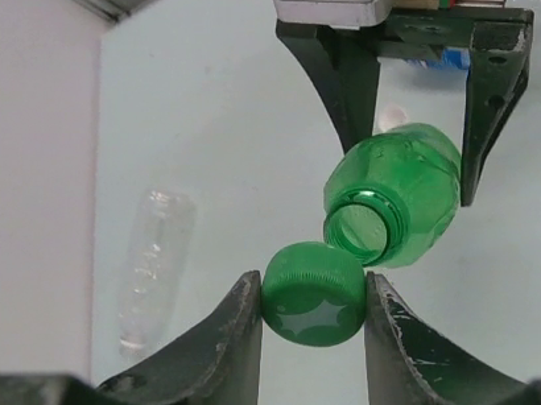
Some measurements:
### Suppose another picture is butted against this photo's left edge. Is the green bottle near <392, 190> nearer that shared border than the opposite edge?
no

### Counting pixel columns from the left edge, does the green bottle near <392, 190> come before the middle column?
no

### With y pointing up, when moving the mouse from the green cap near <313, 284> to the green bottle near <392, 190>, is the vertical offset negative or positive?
positive

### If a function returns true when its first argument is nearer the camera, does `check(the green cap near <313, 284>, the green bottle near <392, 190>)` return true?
yes

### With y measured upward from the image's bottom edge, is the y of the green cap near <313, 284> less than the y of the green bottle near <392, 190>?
yes

